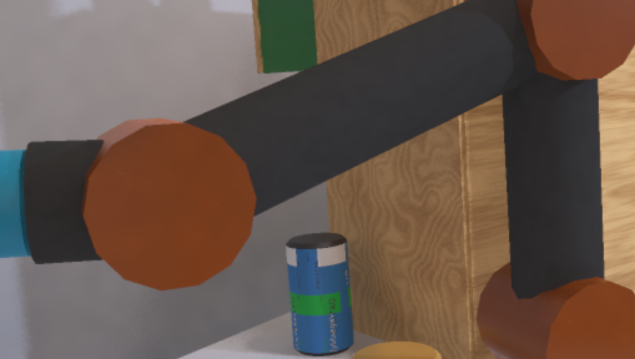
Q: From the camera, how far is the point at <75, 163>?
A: Roughly 0.452 metres.
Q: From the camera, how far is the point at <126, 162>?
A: Roughly 0.432 metres.
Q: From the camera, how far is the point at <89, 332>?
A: Roughly 1.118 metres.
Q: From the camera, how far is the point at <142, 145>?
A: Roughly 0.433 metres.
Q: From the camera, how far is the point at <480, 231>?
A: Roughly 0.784 metres.
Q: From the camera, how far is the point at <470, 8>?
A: Roughly 0.548 metres.
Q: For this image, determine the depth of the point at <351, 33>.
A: Roughly 0.879 metres.
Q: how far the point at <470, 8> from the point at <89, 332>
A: Roughly 0.772 metres.
